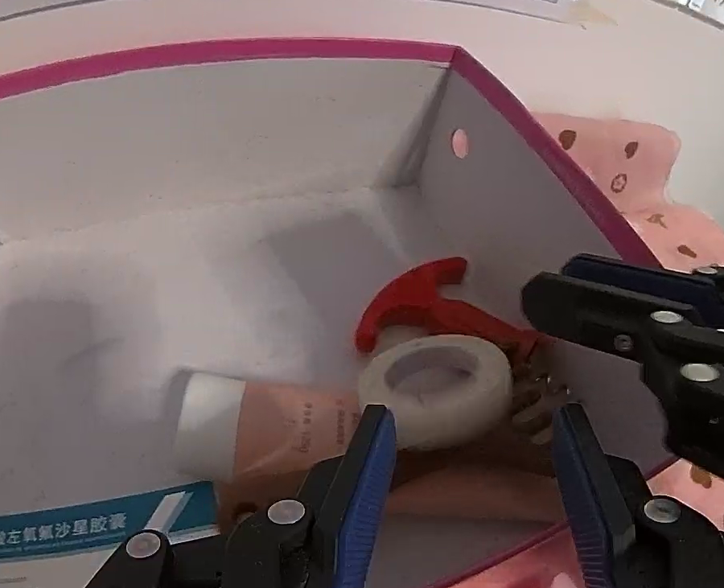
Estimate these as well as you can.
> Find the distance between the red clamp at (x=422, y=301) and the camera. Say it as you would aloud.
Twenty-five centimetres
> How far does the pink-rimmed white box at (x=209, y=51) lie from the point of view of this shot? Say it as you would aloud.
Twenty-two centimetres
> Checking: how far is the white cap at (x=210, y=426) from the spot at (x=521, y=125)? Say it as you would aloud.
Nineteen centimetres
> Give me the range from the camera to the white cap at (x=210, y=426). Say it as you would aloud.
Seventeen centimetres
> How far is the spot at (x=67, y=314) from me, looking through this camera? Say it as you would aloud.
Twenty-three centimetres
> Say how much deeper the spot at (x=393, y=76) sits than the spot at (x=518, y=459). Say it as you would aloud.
Seven centimetres
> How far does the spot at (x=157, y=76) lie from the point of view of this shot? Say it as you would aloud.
Twenty-one centimetres
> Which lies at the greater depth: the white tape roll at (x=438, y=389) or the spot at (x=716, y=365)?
The white tape roll at (x=438, y=389)
